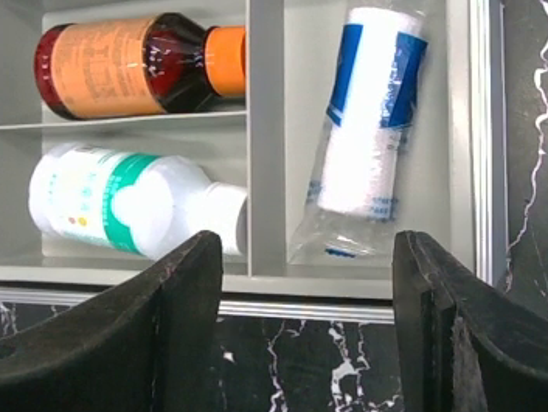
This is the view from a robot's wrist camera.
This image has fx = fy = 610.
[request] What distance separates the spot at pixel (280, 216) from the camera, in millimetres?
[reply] approx. 266 millimetres
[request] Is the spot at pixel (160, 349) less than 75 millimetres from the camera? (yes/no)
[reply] no
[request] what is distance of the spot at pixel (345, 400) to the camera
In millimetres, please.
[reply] approx. 350 millimetres
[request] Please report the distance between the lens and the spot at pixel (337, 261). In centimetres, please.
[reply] approx. 25.1 centimetres
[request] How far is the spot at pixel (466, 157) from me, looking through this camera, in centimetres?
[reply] approx. 20.7 centimetres
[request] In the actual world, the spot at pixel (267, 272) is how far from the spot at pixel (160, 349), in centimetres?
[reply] approx. 15.6 centimetres
